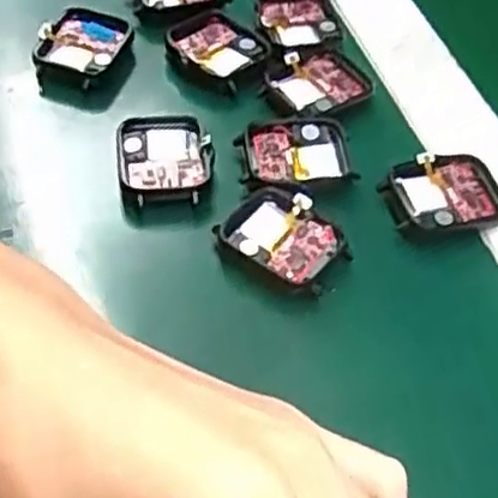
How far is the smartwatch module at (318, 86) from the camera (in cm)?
34.2
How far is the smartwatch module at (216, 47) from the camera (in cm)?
35.3
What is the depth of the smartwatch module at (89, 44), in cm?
35.1
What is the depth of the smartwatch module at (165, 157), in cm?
31.3
